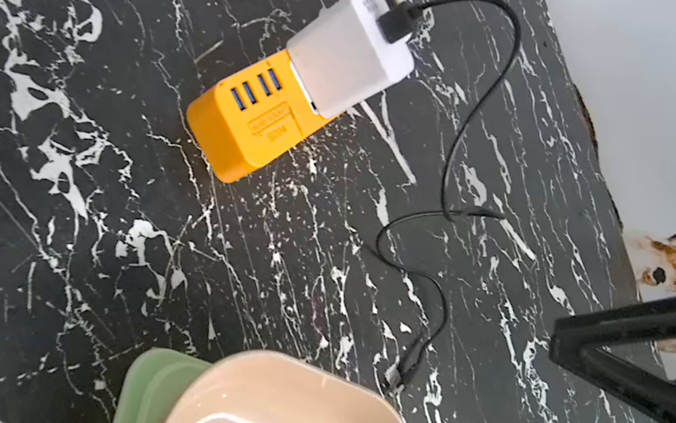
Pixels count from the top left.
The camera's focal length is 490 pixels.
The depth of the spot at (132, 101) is 24 cm.
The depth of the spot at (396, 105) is 41 cm.
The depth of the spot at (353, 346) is 32 cm.
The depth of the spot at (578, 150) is 62 cm.
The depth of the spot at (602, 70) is 67 cm.
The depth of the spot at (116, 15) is 25 cm.
